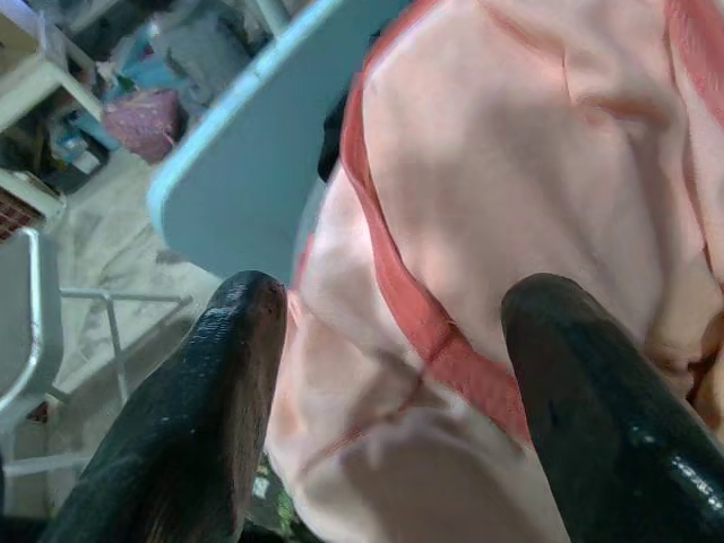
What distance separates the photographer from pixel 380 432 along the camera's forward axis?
0.127 metres

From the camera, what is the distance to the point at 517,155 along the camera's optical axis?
0.113 metres

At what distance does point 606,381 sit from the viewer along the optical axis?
0.208 feet

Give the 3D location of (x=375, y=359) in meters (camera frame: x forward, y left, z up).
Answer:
(0.129, -0.002, -0.024)

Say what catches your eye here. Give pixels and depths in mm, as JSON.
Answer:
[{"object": "pink garment", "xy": [509, 192], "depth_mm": 114}]

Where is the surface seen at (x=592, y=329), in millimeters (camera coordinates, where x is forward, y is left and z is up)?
(72, -36, -9)

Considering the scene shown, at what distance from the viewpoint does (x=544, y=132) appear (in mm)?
114

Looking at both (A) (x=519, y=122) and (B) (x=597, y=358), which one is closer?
(B) (x=597, y=358)

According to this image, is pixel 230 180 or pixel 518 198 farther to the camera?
pixel 230 180

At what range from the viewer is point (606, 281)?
111 millimetres

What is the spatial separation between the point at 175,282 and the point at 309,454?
3.444 ft

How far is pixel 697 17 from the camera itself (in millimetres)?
103

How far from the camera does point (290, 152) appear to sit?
0.295m

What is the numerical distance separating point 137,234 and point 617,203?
51.88 inches

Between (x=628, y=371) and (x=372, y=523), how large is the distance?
0.291ft

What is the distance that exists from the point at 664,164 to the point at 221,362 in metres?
0.112

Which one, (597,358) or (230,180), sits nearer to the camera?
(597,358)

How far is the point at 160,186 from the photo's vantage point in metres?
0.280
